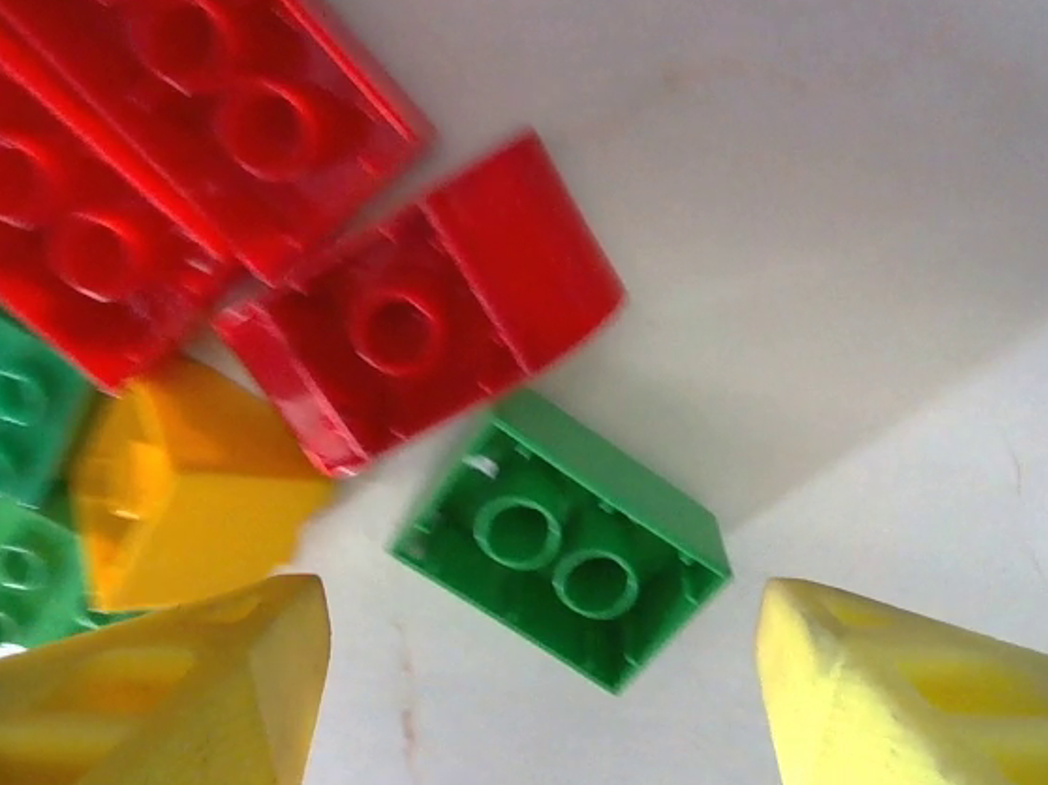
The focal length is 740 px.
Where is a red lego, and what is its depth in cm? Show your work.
Position in the image: (451, 301)
Edges: (276, 403), (585, 221)
Size in pixels = sqrt((585 - 276)^2 + (403 - 221)^2) = 359 px
True size ≈ 5.7 cm
Depth = focal length * true size / size in pixels = 740 * 5.7 / 359 = 11.7 cm
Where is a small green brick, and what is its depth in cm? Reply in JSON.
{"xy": [8, 568], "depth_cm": 13.1}
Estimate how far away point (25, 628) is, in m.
0.136
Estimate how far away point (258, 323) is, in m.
0.111
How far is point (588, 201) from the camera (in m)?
0.124
